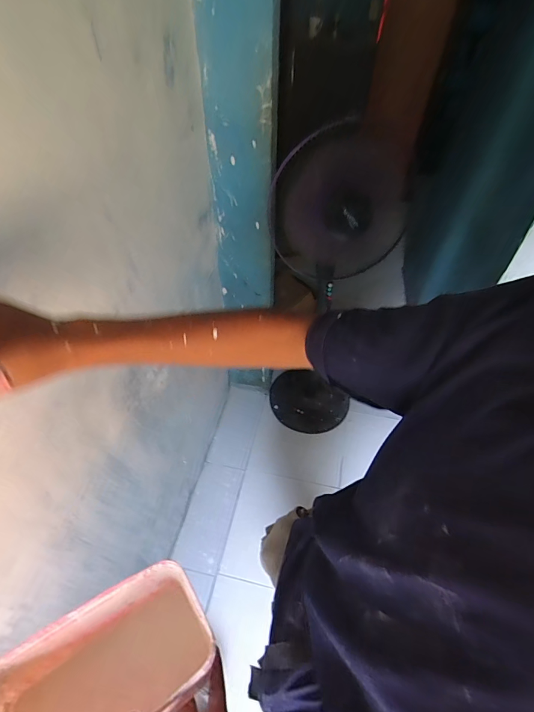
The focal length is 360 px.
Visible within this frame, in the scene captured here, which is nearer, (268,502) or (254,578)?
(254,578)

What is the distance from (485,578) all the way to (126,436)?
2.693 ft

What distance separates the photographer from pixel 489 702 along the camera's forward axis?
180 mm

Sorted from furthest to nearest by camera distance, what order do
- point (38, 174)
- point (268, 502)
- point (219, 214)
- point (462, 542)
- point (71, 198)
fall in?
point (268, 502) > point (219, 214) > point (71, 198) > point (38, 174) > point (462, 542)

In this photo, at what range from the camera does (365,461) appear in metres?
1.635

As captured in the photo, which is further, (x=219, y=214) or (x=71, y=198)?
(x=219, y=214)

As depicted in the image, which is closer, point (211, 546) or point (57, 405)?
point (57, 405)

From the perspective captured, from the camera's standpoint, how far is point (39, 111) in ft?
1.622

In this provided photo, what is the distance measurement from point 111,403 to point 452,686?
733mm

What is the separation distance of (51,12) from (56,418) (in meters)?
0.584

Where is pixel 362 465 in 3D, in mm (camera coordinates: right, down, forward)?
(437, 500, 1626)

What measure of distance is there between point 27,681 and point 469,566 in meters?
0.425

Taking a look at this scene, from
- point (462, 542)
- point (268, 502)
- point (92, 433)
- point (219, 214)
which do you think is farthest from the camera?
point (268, 502)

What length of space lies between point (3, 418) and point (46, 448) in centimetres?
13.0

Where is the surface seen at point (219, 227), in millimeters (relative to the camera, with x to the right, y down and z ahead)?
(-162, -435, 1209)

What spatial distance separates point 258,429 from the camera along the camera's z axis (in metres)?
1.654

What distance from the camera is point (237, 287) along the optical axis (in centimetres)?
137.0

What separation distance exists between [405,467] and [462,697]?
14.1cm

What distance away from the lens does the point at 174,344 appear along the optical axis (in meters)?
0.379

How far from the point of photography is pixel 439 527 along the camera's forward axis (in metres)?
0.234

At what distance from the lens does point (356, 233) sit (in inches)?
40.09

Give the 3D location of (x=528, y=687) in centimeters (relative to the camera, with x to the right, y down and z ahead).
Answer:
(12.2, 15.5, 16.7)

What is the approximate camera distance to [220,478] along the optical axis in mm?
1539
